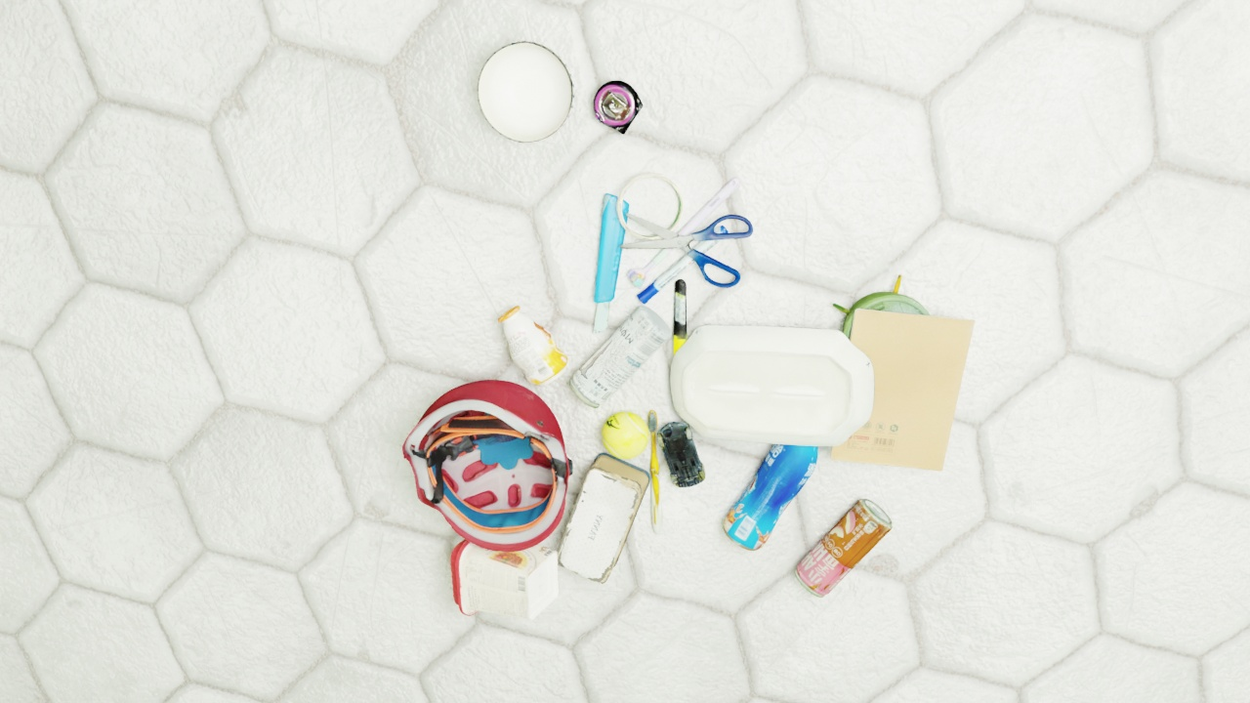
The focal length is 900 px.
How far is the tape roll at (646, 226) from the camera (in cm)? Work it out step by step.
Endpoints: (649, 172), (649, 240)
Actual size ≈ 8.7 cm
Apparent size = 240 − 172 = 68 px
Depth = focal length × actual size ÷ apparent size = 900 × 8.7 ÷ 68 = 115.1 cm
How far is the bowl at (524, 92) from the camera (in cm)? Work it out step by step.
Endpoints: (524, 41), (524, 143)
Actual size ≈ 12.3 cm
Apparent size = 143 − 41 = 102 px
Depth = focal length × actual size ÷ apparent size = 900 × 12.3 ÷ 102 = 108.5 cm
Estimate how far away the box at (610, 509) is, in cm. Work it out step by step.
Endpoints: (626, 461), (578, 575)
Actual size ≈ 17.4 cm
Apparent size = √((626 − 578)² + (575 − 461)²) = 124 px
Depth = focal length × actual size ÷ apparent size = 900 × 17.4 ÷ 124 = 126.3 cm
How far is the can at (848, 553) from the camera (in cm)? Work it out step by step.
Endpoints: (880, 507), (804, 585)
Actual size ≈ 15.2 cm
Apparent size = √((880 − 804)² + (585 − 507)²) = 109 px
Depth = focal length × actual size ÷ apparent size = 900 × 15.2 ÷ 109 = 125.5 cm
